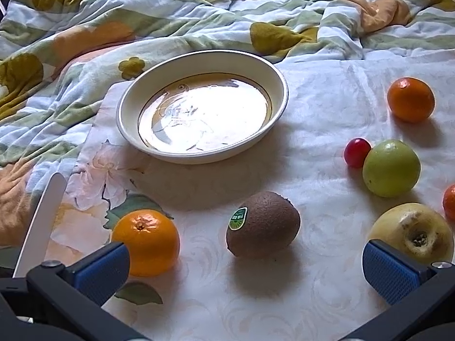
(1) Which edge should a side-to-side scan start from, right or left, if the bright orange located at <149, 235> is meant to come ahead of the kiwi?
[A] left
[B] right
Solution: A
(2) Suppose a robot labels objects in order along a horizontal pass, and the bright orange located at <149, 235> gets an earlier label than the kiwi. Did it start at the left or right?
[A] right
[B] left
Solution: B
